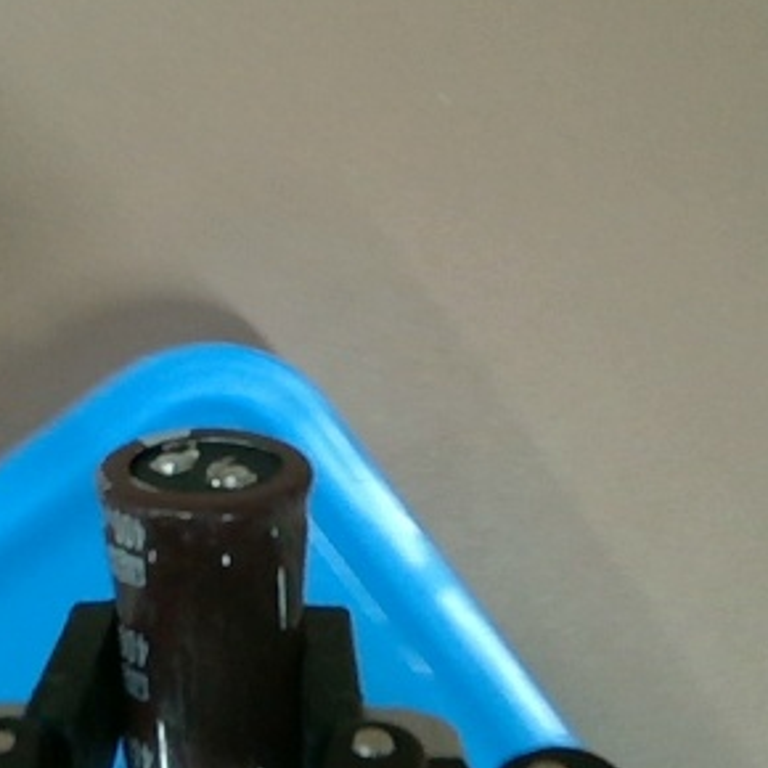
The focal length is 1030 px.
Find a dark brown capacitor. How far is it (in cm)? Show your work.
Position in the image: (202, 501)
Opposite edges: (123, 667), (297, 667)
Span in the image = 297 - 123 = 174 px
Physical span ≈ 2.3 cm
Depth = focal length * physical span / span in the image = 1030 * 2.3 / 174 = 13.6 cm
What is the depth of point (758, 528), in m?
0.32
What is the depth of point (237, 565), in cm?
13.0
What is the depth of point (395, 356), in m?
0.29
